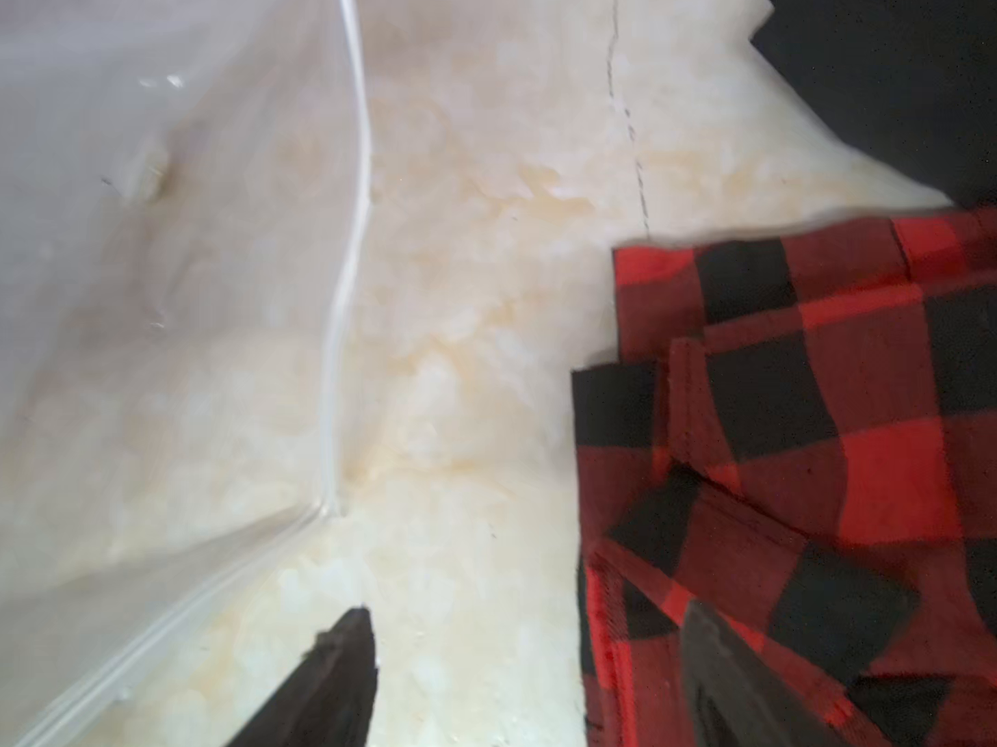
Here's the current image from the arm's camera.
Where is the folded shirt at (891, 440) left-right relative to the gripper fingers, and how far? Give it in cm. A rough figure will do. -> Right by 13 centimetres.
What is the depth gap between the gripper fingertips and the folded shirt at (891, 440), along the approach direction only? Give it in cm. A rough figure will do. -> 8 centimetres.
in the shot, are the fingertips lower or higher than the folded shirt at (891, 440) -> Lower.
